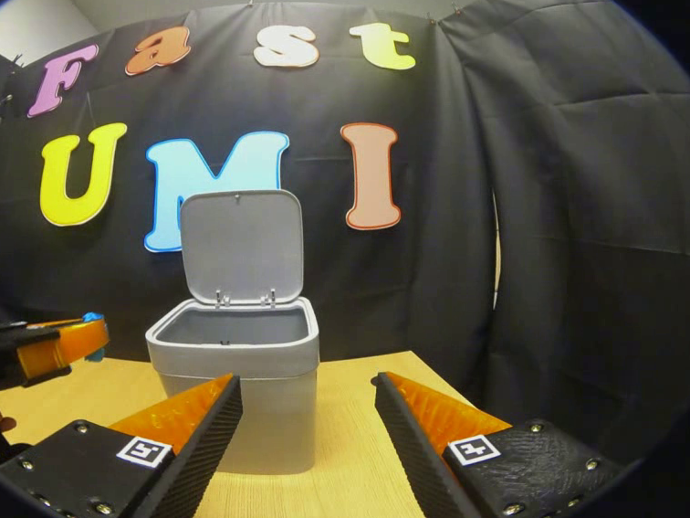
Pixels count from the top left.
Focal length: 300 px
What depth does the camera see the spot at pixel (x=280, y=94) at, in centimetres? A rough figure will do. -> Around 61 cm.
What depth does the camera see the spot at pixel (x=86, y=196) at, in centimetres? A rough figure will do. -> Around 49 cm.
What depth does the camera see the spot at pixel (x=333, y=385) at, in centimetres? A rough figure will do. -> Around 62 cm.
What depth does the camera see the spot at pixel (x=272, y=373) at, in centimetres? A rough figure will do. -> Around 27 cm.
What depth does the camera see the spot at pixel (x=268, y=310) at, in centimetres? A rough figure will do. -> Around 43 cm.
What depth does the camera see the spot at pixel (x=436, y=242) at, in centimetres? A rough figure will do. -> Around 76 cm.
